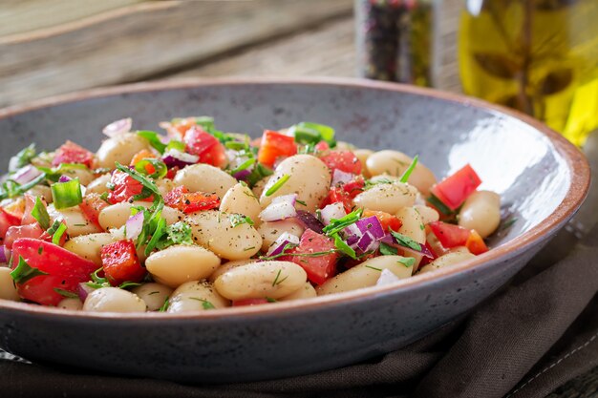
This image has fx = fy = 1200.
<question>Depth estimate for the diced red tomato at (52,265), please.
Options: 0.295 m | 0.916 m | 1.614 m | 0.519 m</question>
<answer>0.295 m</answer>
<question>Depth estimate for the chopped red onion at (280,208), please.
Options: 0.463 m | 0.315 m</question>
<answer>0.315 m</answer>
<question>Depth estimate for the chopped green herb at (25,272), please.
Options: 0.292 m | 0.206 m | 0.145 m</question>
<answer>0.292 m</answer>
